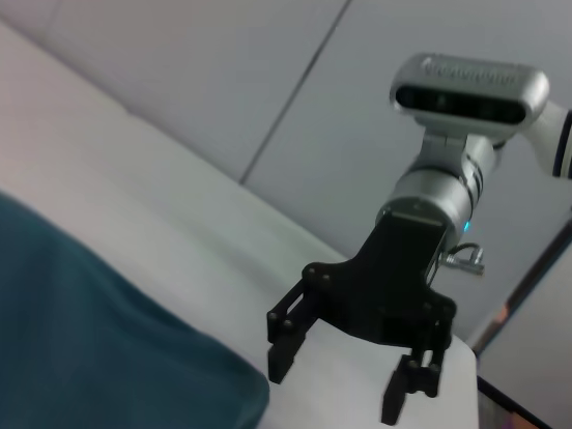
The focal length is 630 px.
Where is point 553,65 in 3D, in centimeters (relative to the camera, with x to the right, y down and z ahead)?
(32.3, -17.9, 76.3)

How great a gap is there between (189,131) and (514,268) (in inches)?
19.24

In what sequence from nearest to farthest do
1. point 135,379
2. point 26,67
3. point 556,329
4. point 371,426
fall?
point 135,379
point 371,426
point 26,67
point 556,329

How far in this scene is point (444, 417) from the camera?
59.1cm

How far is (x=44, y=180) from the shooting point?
564mm

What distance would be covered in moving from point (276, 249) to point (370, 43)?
11.89 inches

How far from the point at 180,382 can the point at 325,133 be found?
1.707 ft

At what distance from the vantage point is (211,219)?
0.708 metres

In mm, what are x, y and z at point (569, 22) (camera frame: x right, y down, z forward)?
(335, -227, 748)

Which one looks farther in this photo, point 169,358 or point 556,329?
point 556,329

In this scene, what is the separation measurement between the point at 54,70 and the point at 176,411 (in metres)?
0.642

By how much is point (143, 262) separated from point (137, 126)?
38.1 cm

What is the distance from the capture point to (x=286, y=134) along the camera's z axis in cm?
87.3

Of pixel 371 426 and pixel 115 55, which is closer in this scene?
pixel 371 426

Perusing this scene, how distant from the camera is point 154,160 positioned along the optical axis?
0.780 metres

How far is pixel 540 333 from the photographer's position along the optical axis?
7.065 feet

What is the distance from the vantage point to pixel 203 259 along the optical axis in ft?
1.969

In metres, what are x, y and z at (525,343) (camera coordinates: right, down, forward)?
(0.824, 0.444, 2.176)

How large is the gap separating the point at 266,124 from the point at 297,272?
25.6 cm

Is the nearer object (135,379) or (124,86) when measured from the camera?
(135,379)

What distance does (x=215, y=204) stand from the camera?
0.757 m

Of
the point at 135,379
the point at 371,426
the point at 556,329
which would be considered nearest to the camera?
the point at 135,379

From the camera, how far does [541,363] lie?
2.171m
